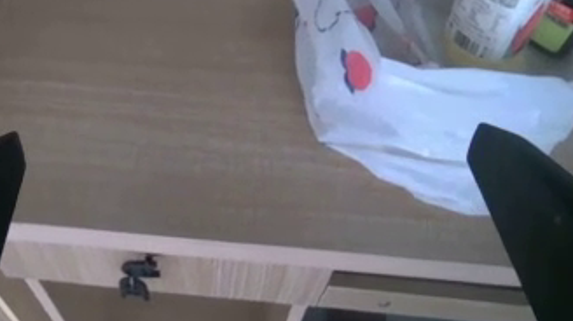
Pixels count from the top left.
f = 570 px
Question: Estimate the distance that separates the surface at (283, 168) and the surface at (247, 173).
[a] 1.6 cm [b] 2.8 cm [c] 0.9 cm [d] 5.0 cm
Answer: b

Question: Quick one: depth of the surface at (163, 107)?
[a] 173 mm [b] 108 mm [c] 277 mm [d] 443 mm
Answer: d

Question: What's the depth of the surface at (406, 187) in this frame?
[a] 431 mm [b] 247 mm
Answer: a

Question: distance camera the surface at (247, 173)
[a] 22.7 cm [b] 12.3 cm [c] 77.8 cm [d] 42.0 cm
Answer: d

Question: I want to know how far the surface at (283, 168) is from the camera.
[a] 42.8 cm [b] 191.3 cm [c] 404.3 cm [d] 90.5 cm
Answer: a

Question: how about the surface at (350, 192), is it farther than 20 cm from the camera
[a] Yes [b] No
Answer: a

